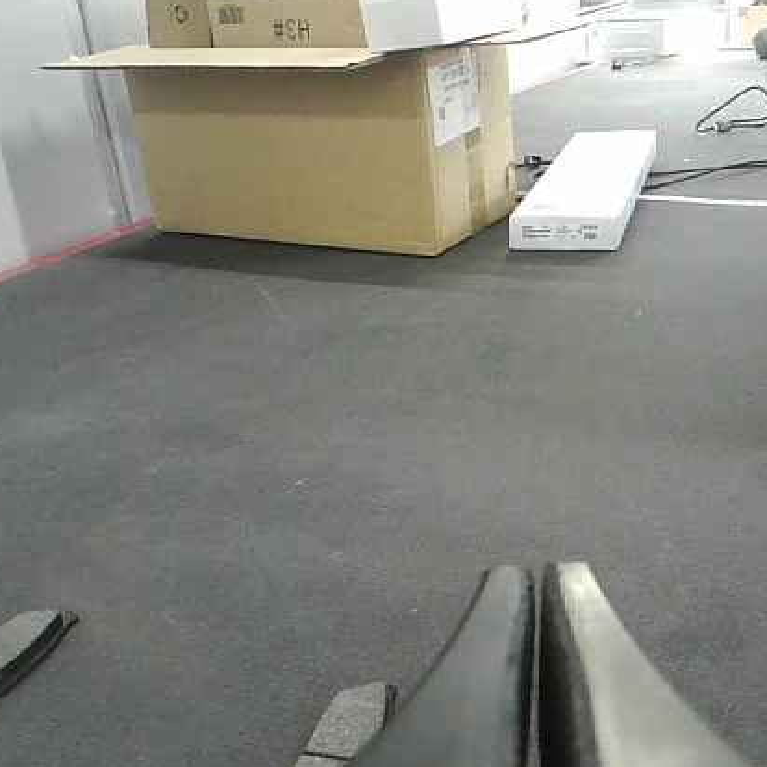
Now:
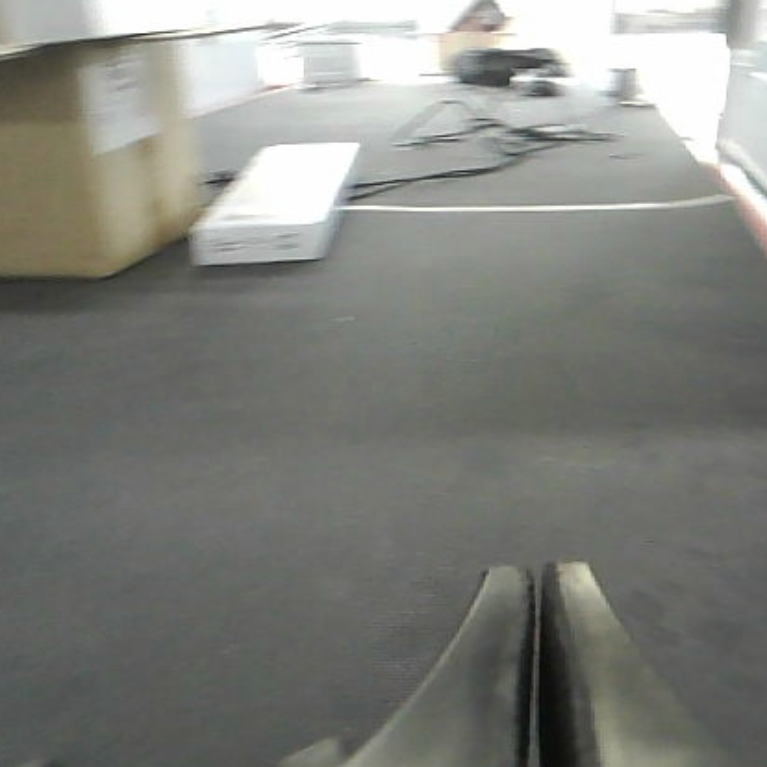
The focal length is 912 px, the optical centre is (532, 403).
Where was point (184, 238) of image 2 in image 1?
[499, 222]
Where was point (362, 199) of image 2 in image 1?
[659, 188]
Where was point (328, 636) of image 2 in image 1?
hidden
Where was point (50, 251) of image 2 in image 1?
[389, 228]
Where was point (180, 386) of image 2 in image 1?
[492, 366]
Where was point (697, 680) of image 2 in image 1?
out of view
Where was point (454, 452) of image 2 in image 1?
[739, 465]
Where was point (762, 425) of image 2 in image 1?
out of view
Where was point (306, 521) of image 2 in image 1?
[598, 513]
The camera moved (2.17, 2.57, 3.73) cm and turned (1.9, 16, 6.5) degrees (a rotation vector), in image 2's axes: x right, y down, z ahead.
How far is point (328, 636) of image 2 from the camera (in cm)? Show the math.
In image 1: hidden, so can't triangulate
Depth by eye ≈ 46.0 cm
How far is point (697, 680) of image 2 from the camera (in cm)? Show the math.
In image 1: out of view, so can't triangulate
Depth by eye ≈ 42.2 cm
